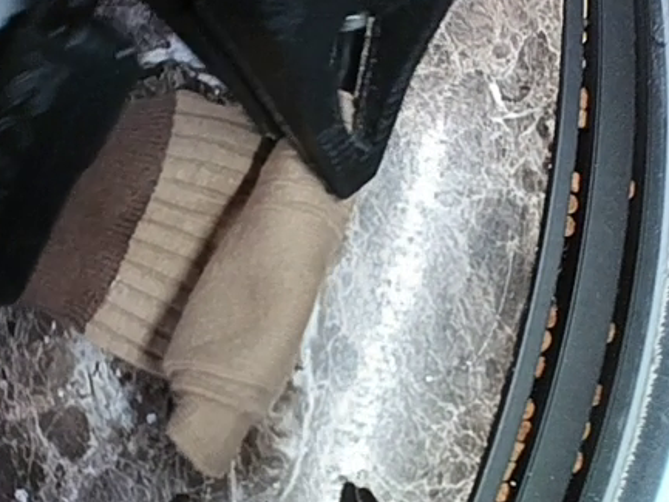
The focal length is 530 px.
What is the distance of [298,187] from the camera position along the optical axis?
0.433 feet

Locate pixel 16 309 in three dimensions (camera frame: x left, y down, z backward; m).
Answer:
(0.094, 0.018, -0.137)

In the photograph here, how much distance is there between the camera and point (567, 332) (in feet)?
0.58

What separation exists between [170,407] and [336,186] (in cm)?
7.9

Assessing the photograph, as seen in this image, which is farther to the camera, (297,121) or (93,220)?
(93,220)

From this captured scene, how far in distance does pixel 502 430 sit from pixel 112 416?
0.408 ft

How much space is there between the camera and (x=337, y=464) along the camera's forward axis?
0.503 ft

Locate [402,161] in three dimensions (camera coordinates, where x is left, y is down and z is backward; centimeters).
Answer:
(-2.2, -2.9, -16.9)

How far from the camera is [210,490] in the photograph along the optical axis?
144 millimetres

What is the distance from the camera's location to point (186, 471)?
143 mm

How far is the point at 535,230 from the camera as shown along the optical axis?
0.18 m

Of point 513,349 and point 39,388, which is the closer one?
point 39,388

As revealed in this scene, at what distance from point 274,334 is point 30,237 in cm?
6.6

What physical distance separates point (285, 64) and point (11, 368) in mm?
121

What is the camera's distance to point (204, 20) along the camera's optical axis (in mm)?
87

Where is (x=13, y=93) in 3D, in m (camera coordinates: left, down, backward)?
(0.039, -0.019, -0.054)

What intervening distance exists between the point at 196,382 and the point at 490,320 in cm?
9.8

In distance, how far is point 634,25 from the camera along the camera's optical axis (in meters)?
0.20

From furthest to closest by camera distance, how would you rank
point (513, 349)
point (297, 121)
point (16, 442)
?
1. point (513, 349)
2. point (16, 442)
3. point (297, 121)

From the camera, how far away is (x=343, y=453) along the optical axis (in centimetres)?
15.4

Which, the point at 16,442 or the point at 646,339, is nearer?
the point at 16,442

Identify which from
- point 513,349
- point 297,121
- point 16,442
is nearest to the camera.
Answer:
point 297,121

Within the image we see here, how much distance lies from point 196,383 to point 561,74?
0.565 ft
